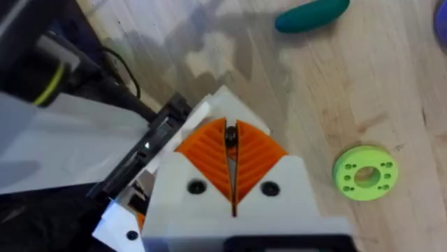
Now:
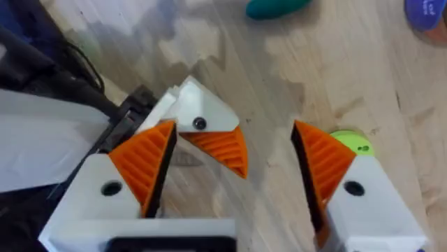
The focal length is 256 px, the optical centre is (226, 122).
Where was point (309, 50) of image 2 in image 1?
[335, 64]
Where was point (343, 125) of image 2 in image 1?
[366, 140]
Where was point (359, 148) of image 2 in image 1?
[382, 164]
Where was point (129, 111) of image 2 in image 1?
[167, 117]
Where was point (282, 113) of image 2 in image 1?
[305, 125]
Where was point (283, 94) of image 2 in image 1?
[306, 107]
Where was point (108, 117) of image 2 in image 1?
[148, 123]
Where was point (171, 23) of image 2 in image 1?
[201, 34]
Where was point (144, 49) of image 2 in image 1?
[174, 58]
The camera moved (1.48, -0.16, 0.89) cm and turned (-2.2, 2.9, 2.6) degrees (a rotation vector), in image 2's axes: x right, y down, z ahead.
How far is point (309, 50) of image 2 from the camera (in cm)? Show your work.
In image 1: (335, 64)
Lens distortion: small
With the camera's turn undone = (335, 64) rotated by (2.2, -2.9, -2.6) degrees = (318, 50)
Disparity in x = 318 - 309 = 9 px, too small to triangulate
Estimated depth ≈ 34.1 cm
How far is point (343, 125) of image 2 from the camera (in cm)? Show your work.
In image 1: (366, 140)
Lens distortion: small
With the camera's turn undone = (366, 140) rotated by (2.2, -2.9, -2.6) degrees = (350, 124)
Disparity in x = 350 - 343 = 7 px, too small to triangulate
Estimated depth ≈ 38.3 cm
